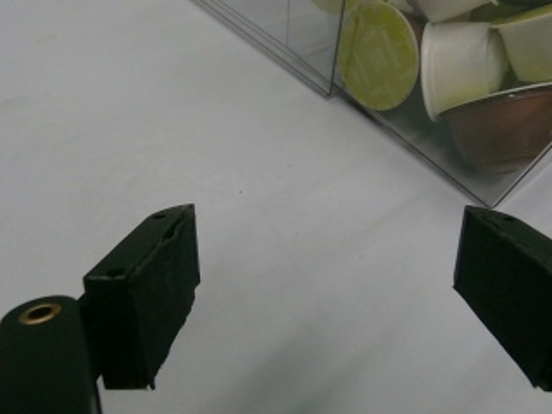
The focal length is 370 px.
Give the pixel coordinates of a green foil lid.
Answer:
[378, 52]

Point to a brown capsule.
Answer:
[506, 121]

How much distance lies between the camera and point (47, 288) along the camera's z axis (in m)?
0.196

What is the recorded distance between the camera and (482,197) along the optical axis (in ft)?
0.856

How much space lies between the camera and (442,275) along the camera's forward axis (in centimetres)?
22.2

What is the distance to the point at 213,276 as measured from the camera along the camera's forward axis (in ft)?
0.690
